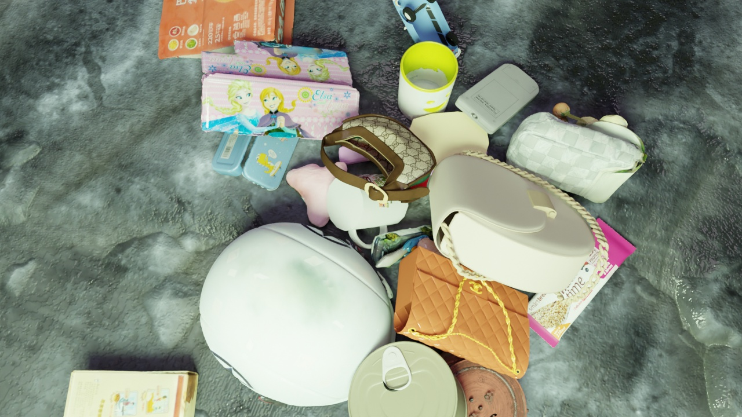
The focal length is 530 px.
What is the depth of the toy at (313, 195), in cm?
78.8
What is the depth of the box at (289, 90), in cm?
78.2
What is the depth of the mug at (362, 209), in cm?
74.9
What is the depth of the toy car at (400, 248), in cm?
75.7
